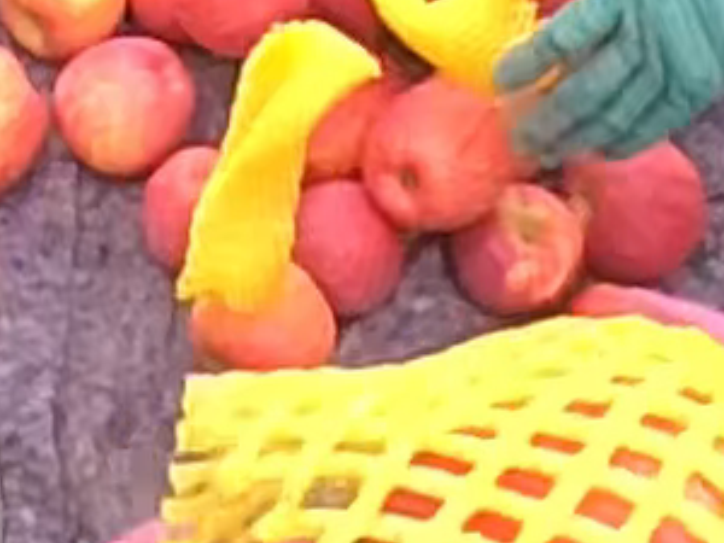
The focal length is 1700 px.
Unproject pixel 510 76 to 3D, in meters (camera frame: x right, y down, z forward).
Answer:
(0.067, -0.089, 0.778)

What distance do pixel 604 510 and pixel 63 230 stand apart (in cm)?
73.5

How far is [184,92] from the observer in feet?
3.087

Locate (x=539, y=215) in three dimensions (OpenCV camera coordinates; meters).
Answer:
(0.096, -0.030, 0.931)

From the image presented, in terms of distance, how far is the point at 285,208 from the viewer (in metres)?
0.820

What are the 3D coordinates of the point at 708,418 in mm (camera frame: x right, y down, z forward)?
(53, 23, 265)

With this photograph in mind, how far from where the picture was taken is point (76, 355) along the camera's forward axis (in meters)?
0.920

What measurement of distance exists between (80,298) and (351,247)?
0.155 meters

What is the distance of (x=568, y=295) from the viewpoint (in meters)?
0.929

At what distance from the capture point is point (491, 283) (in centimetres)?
92.7

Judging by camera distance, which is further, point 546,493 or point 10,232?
point 10,232

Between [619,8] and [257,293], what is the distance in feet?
0.733

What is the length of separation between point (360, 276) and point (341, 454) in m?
0.666

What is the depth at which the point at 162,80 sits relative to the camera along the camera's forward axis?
3.071ft

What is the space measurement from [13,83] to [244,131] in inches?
6.52

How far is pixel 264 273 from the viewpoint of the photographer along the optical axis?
2.740 feet

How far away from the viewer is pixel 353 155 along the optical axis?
91.5cm

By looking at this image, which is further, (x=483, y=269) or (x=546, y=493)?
(x=483, y=269)

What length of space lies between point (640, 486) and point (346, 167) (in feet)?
2.196

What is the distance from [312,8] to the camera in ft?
3.070
